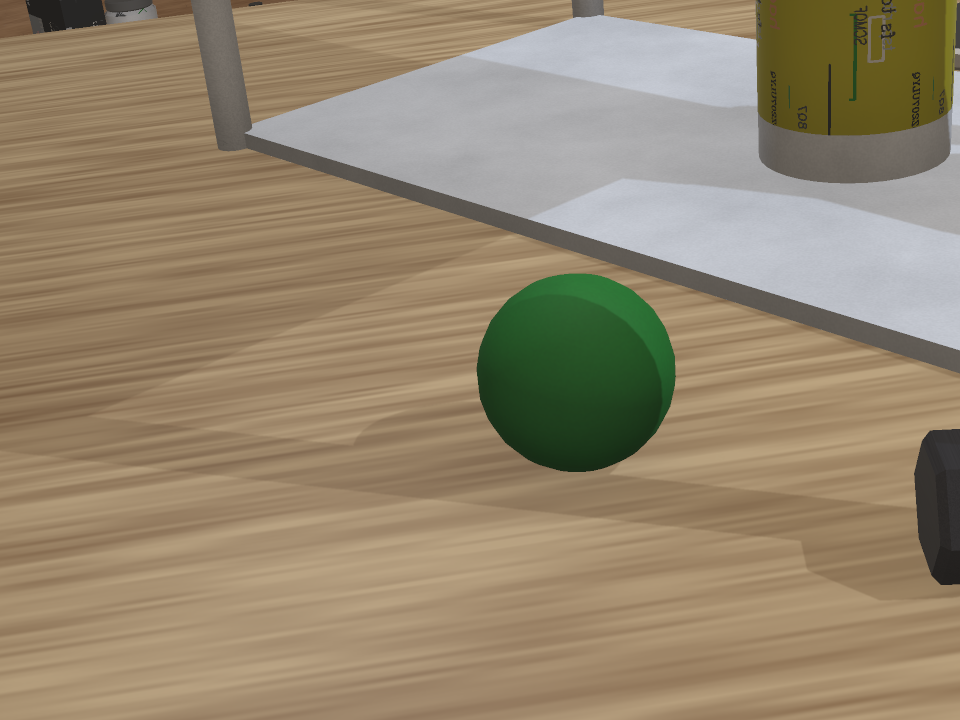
Query: What depth does the camera see the surface at (507, 204) at?
Result: 46.7 cm
Query: depth from camera for the surface at (594, 75)
Result: 58.4 cm
Query: depth from camera for the surface at (259, 711)
Result: 26.8 cm
Query: Is the surface at (542, 25) or the ball seen at (576, 372) the nearer one?
Result: the ball seen at (576, 372)
Query: Calculate the distance from the surface at (259, 711) to the ball seen at (576, 372).
Result: 9.2 cm
